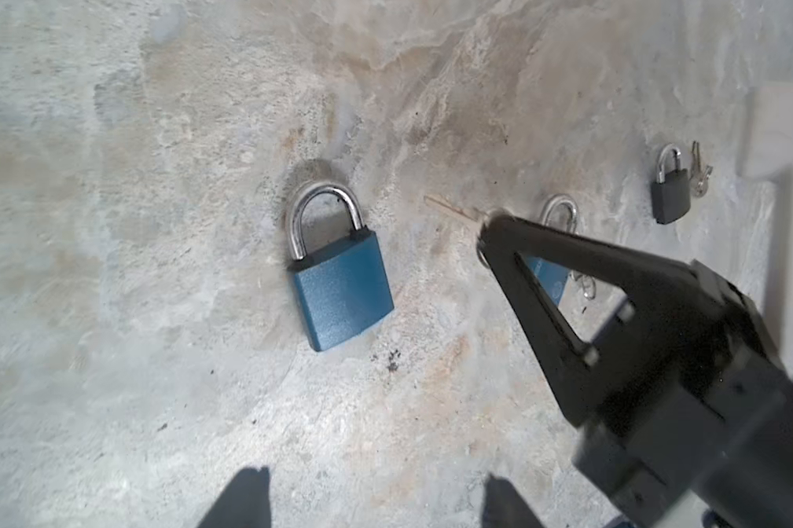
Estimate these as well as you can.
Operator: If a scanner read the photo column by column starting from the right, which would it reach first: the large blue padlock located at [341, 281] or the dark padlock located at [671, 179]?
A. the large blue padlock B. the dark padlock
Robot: B.
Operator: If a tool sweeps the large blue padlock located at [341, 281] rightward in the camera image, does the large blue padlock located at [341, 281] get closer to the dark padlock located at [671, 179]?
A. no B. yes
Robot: B.
